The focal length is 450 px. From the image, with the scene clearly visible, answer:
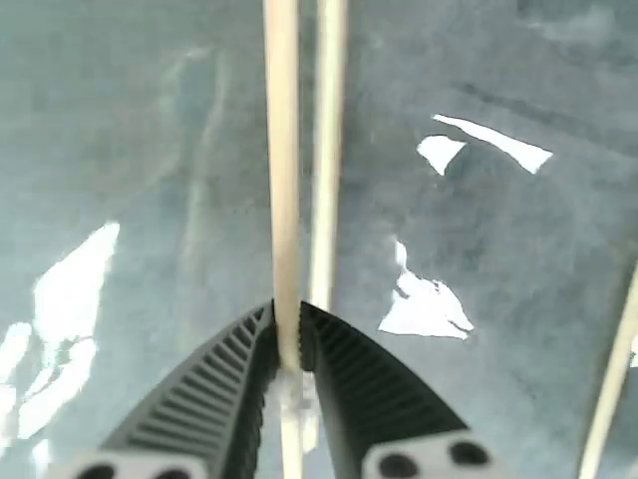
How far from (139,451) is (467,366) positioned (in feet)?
0.436

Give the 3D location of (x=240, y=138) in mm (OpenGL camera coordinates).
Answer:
(-24, 32, -140)

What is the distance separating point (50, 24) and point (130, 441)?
0.378ft

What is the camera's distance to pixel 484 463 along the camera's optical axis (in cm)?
7.2

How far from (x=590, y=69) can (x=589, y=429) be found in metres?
0.144

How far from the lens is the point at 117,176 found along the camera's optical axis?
5.76 inches

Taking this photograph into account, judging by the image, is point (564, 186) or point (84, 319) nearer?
point (564, 186)

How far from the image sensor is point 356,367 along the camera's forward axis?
0.099m

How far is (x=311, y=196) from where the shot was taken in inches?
5.79

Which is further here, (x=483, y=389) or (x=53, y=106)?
(x=483, y=389)

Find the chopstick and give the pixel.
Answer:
(280, 150)

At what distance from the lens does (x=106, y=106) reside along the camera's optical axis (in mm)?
137

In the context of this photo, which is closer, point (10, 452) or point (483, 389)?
point (483, 389)

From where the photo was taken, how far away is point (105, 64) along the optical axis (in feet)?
0.430

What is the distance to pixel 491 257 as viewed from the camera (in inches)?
6.12

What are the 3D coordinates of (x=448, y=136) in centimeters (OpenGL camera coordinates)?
(4.0, 3.2, -13.9)

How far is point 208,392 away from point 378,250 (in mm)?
82

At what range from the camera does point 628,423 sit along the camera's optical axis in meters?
0.185
